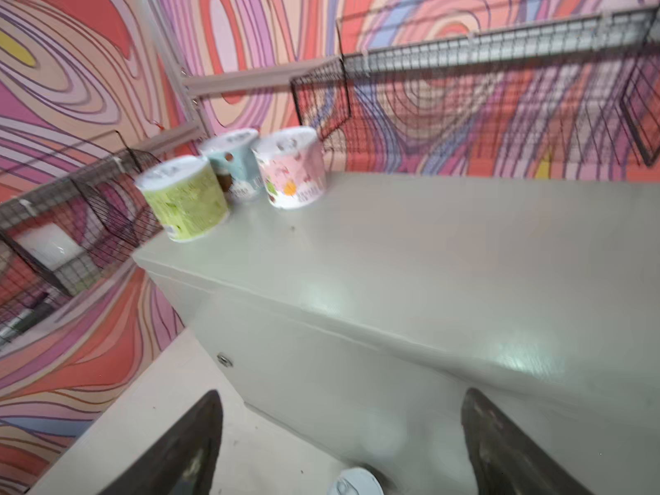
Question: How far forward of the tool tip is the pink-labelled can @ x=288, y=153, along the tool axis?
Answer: About 23.2 cm.

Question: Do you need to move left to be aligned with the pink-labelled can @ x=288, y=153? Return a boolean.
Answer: True

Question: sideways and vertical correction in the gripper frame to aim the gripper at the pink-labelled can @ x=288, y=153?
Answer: 4.6 cm to the left; 3.9 cm up.

